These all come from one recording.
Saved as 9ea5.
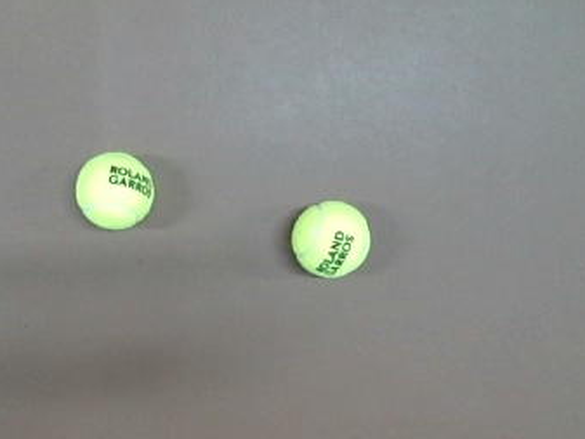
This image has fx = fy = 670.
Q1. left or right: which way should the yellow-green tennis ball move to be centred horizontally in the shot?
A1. right

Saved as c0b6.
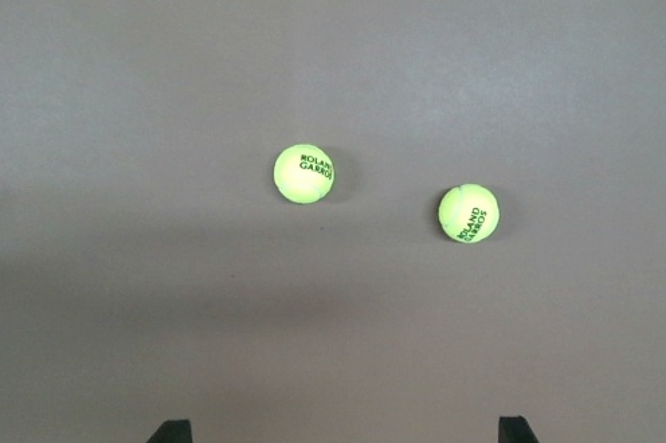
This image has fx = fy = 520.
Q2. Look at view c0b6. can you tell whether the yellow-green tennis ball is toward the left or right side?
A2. right

